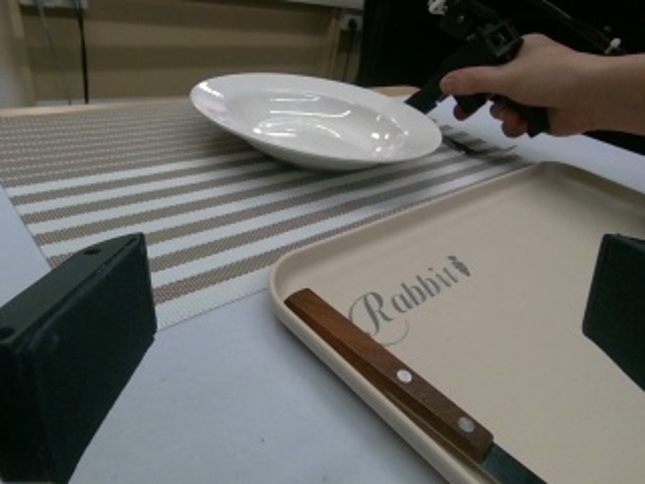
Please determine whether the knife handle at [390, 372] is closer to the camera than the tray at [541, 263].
yes
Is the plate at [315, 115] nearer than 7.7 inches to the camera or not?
no
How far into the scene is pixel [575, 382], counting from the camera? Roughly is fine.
20 centimetres
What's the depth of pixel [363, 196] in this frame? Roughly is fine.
33 centimetres
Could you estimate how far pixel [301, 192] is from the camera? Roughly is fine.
31 centimetres
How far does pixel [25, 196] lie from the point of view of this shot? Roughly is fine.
25 centimetres
